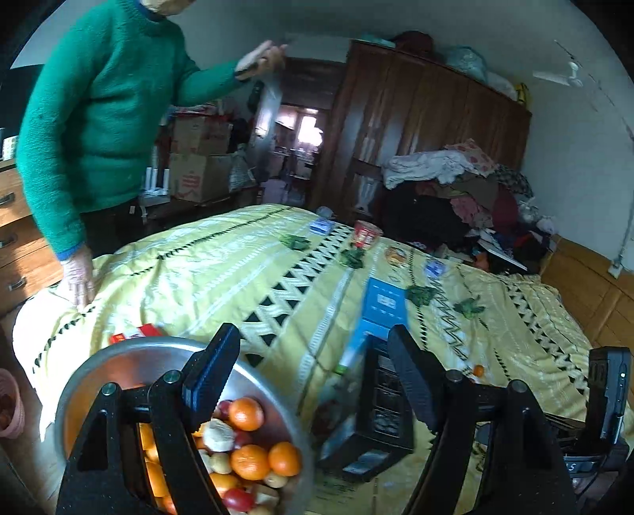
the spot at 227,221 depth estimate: 938 millimeters
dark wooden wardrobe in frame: yes
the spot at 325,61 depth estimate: 2102 millimeters
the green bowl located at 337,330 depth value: no green bowl visible
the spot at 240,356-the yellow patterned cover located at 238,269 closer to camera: the spot at 240,356
